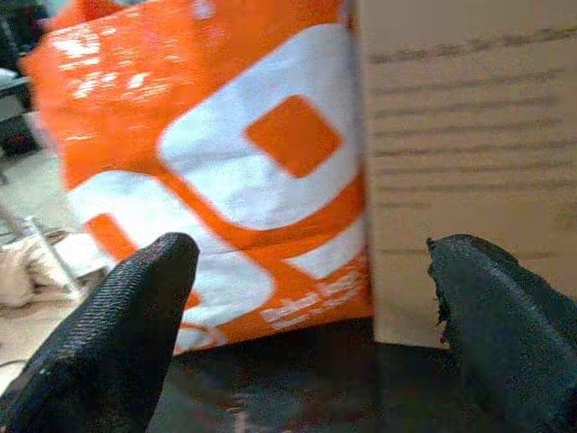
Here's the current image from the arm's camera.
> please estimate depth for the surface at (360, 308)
About 369 mm.
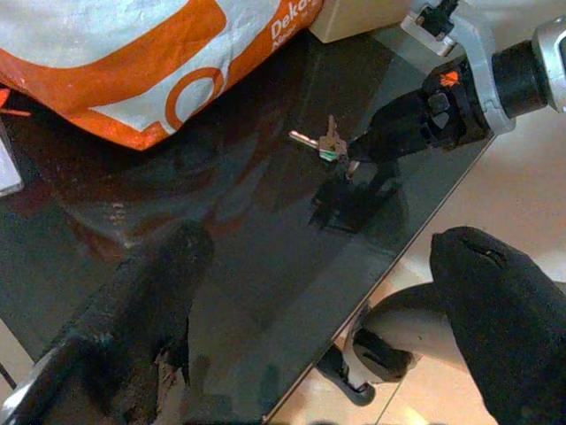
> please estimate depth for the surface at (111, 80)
About 217 mm.
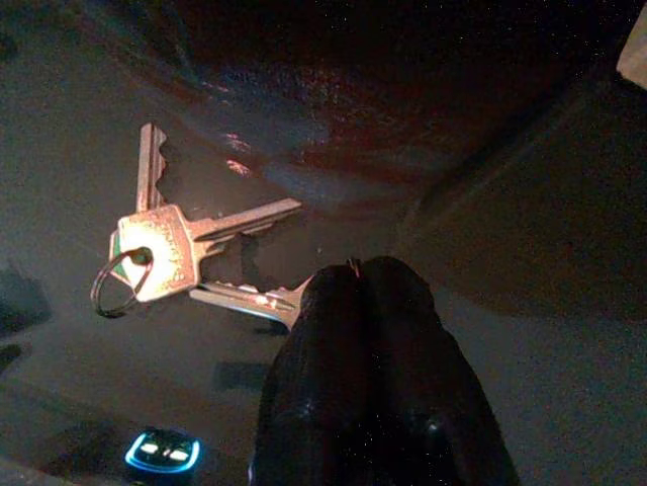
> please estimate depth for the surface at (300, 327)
About 76 mm.
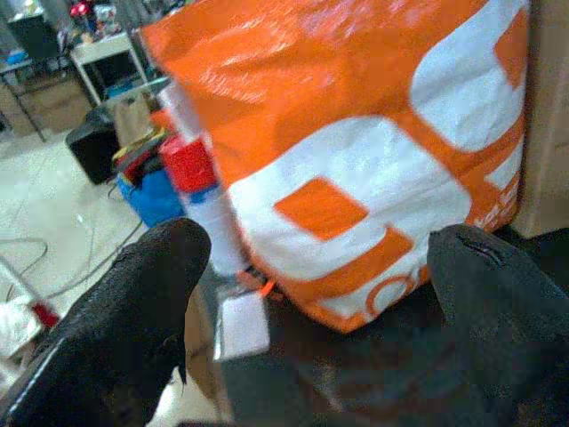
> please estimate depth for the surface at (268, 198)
About 297 mm.
